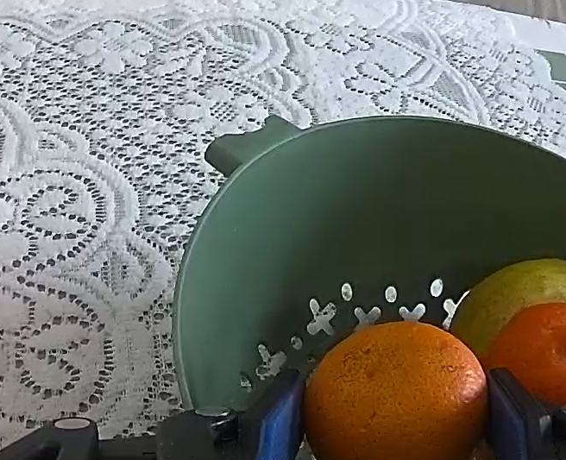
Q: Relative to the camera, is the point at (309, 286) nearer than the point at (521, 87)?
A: yep
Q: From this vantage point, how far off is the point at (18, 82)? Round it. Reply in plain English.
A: Approximately 34 cm.
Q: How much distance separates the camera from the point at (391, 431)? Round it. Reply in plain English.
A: Around 12 cm.
